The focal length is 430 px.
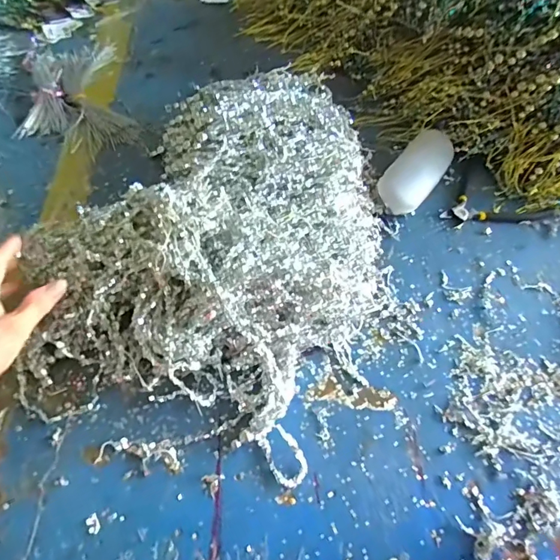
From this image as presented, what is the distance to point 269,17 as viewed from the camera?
0.82 m

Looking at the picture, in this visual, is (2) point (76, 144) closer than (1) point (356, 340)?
No

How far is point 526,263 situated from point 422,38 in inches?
14.26

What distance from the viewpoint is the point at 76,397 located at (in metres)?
0.40

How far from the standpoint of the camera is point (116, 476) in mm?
364

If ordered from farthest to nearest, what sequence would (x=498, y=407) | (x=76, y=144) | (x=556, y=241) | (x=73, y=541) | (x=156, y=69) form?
1. (x=156, y=69)
2. (x=76, y=144)
3. (x=556, y=241)
4. (x=498, y=407)
5. (x=73, y=541)

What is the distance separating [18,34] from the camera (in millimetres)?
748

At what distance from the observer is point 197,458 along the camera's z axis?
37.6cm

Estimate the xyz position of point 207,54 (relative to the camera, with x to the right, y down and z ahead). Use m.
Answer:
(-0.126, -0.392, 0.747)

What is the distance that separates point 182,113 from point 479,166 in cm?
41.5

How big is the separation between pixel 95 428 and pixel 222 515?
0.14 metres

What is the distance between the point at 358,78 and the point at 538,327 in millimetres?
486

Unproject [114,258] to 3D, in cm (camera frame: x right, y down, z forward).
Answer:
(-15.5, -2.0, 40.1)

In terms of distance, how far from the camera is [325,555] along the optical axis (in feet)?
1.12

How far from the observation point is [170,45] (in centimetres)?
74.8

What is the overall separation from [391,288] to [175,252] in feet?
0.80

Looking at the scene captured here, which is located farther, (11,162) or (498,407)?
(11,162)

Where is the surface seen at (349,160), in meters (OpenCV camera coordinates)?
(0.083, -0.142, 0.509)

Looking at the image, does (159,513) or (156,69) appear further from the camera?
(156,69)

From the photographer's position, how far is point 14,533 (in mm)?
336

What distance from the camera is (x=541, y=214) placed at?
1.861 ft

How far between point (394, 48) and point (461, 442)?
0.57 meters

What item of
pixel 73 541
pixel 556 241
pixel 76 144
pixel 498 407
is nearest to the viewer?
pixel 73 541
